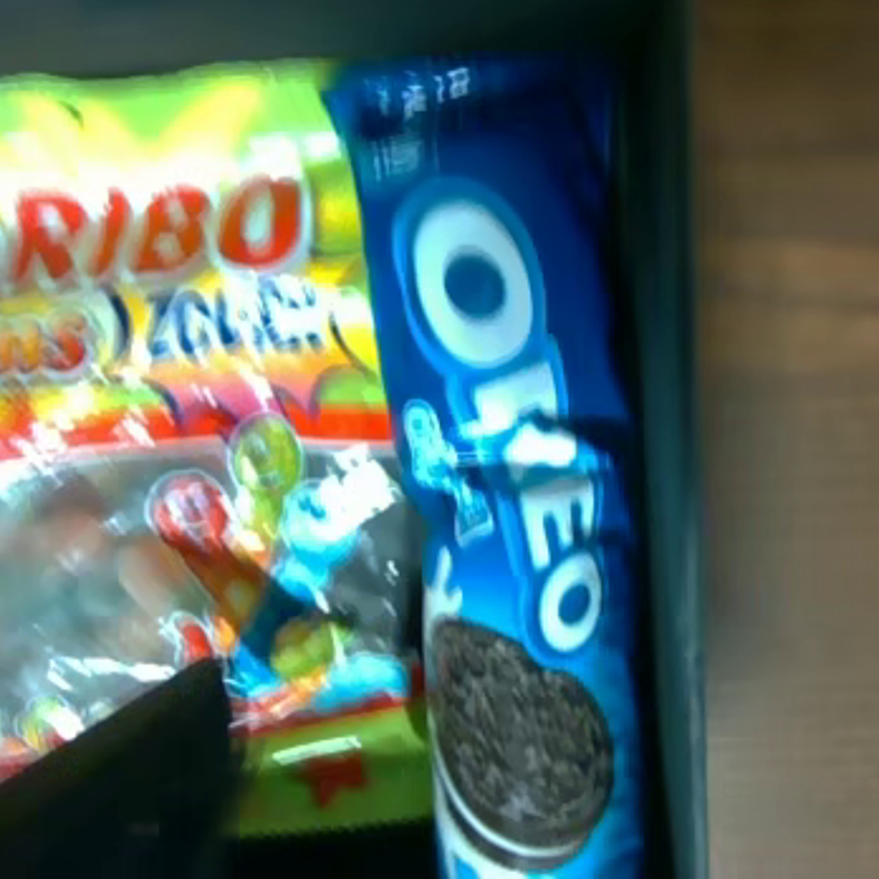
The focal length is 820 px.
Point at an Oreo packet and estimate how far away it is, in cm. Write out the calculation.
Location: (501, 551)
Opposite edges: (404, 480), (630, 460)
Size in pixels = sqrt((630 - 404)^2 + (480 - 460)^2) = 227 px
True size ≈ 4.4 cm
Depth = focal length * true size / size in pixels = 820 * 4.4 / 227 = 15.9 cm
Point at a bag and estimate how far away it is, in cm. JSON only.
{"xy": [56, 425], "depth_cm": 17.2}
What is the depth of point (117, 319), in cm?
16.9
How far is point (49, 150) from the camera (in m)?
0.162
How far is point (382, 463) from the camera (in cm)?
17.9
